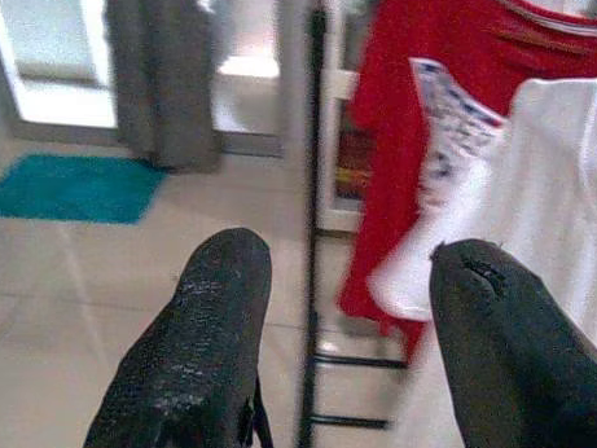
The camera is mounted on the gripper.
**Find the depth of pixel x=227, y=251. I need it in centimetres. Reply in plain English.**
Looking through the camera, pixel x=227, y=251 is about 8.7 cm away.

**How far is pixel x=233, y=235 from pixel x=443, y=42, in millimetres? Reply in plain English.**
Measured point to point, pixel x=233, y=235 and pixel x=443, y=42 are 615 mm apart.

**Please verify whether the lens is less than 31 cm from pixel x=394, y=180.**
no

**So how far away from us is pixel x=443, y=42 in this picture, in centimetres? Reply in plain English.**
The camera is separated from pixel x=443, y=42 by 63.6 cm.

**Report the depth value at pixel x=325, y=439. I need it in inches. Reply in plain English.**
From the viewpoint of this photo, pixel x=325, y=439 is 36.9 in away.

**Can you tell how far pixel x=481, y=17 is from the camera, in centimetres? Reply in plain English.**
The camera sees pixel x=481, y=17 at a depth of 59.1 cm.

